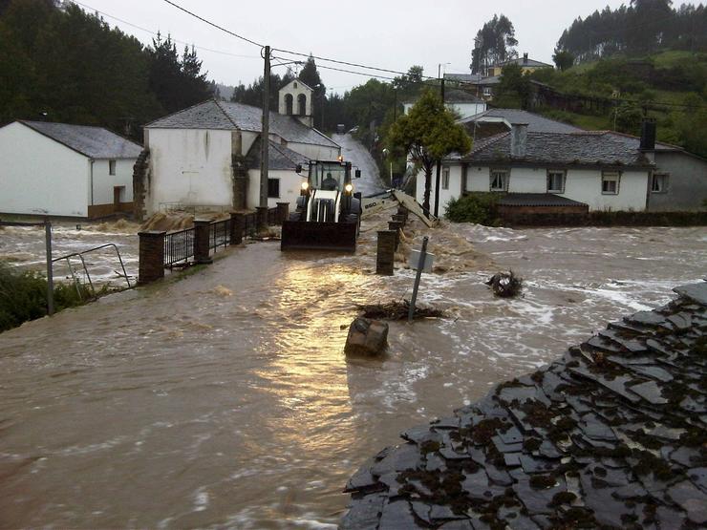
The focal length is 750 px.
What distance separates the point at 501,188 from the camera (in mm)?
38281

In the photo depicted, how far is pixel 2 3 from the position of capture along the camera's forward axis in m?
74.8

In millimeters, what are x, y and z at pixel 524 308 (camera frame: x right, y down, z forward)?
(3479, 892, 15188)

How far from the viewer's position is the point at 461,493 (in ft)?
16.6

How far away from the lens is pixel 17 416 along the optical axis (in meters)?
8.38

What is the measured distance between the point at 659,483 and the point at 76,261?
899 inches

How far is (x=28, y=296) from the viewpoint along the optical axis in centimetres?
1473

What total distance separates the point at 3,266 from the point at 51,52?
5221 cm

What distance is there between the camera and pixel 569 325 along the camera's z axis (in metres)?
13.8

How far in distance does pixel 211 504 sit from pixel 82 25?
70.2 m

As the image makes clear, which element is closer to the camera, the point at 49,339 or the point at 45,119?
the point at 49,339

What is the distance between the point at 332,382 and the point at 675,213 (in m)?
30.1

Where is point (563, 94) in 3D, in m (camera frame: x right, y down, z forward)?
(19.72, -16.08, 70.38)

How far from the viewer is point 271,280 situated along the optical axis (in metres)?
17.8

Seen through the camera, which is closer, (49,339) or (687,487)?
(687,487)

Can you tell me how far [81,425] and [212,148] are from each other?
3886cm

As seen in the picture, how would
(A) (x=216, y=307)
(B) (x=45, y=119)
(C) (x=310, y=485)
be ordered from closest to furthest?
(C) (x=310, y=485), (A) (x=216, y=307), (B) (x=45, y=119)

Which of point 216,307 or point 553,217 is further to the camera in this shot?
point 553,217

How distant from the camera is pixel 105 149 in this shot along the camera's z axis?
47219mm

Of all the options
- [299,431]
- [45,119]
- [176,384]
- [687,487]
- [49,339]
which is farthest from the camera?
[45,119]

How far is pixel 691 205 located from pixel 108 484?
38.6 m

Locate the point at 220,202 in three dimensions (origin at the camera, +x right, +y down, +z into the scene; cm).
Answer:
(-812, -378, 4559)

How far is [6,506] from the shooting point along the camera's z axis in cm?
622
